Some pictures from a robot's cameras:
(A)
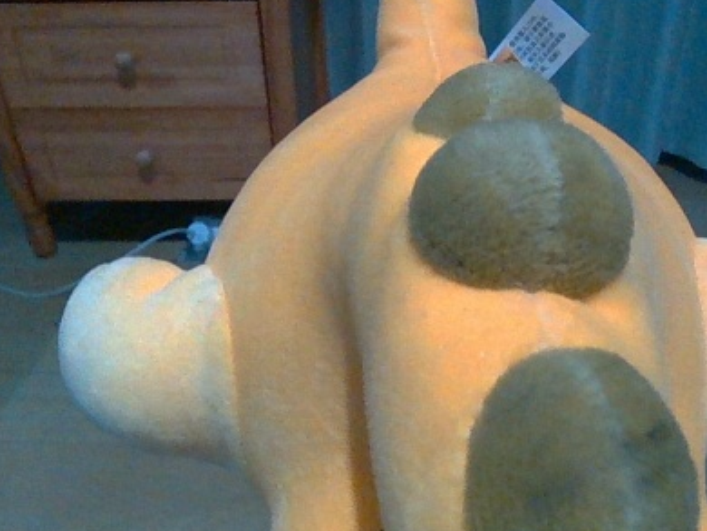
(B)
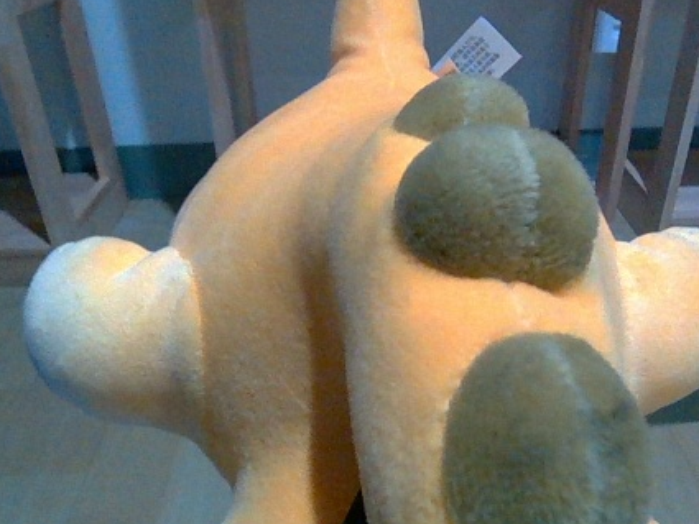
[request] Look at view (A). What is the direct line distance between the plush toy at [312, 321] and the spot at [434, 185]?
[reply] 5.4 centimeters.
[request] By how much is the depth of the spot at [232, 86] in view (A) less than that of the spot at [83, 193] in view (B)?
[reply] 20.4 centimeters.
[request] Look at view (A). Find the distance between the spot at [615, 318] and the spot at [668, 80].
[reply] 142.3 centimeters.
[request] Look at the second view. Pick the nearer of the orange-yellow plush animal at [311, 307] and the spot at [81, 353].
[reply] The orange-yellow plush animal at [311, 307].
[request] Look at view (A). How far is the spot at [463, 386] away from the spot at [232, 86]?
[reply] 107.7 centimeters.
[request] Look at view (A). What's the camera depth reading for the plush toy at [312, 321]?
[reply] 12.0 centimeters.
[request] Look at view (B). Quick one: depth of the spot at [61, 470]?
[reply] 77.5 centimeters.
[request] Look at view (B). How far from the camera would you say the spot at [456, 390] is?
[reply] 6.4 centimeters.
